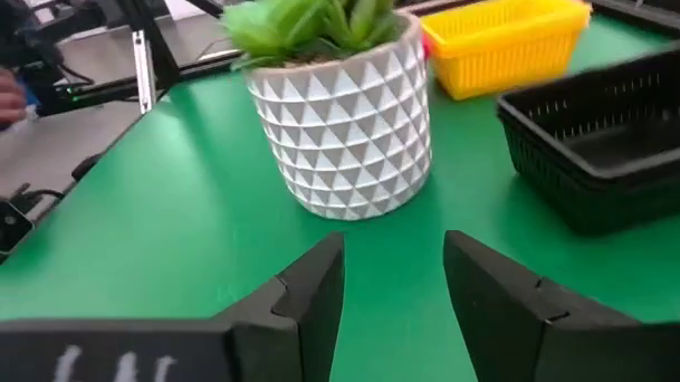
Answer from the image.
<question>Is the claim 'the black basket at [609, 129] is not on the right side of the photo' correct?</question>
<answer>No</answer>
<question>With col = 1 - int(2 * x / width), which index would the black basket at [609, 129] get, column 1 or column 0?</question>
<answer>Column 0</answer>
